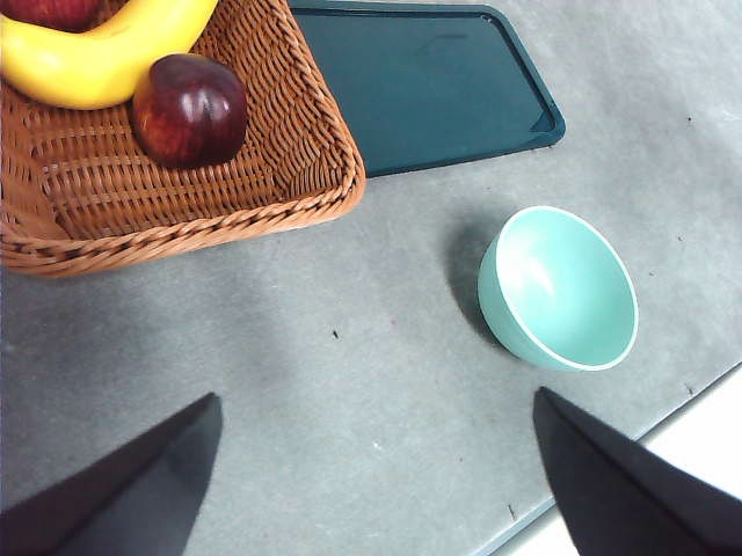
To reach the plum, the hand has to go left.
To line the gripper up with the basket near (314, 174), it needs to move 1.6 inches left.
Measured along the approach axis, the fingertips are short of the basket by 8.8 inches.
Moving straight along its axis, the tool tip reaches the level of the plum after 7.2 inches.
